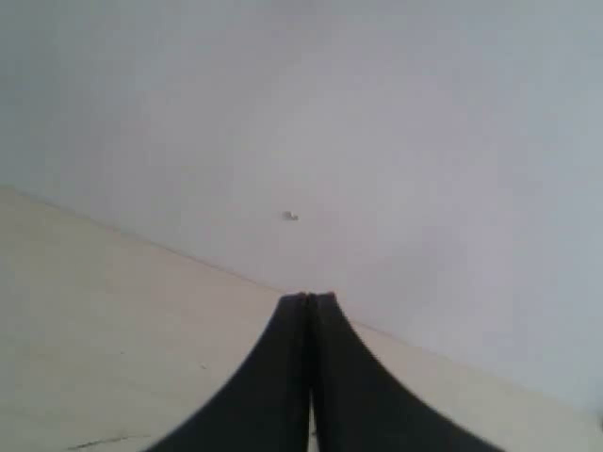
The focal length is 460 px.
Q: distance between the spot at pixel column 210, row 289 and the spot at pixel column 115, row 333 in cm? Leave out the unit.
18.0
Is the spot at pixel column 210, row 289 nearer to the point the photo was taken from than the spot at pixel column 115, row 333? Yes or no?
No.
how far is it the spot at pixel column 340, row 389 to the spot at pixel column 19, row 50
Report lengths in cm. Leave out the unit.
59.5
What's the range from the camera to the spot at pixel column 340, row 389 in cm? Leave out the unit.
7.4
